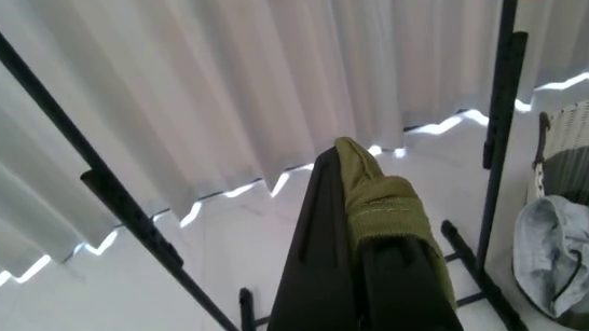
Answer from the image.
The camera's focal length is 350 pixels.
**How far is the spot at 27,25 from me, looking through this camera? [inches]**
39.4 inches

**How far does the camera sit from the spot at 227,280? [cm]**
123.7 centimeters

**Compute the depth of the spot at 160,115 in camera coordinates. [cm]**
129.3 centimeters

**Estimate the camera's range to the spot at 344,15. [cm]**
113.9 centimeters

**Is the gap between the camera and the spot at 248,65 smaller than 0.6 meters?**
no

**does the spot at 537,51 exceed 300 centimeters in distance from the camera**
no

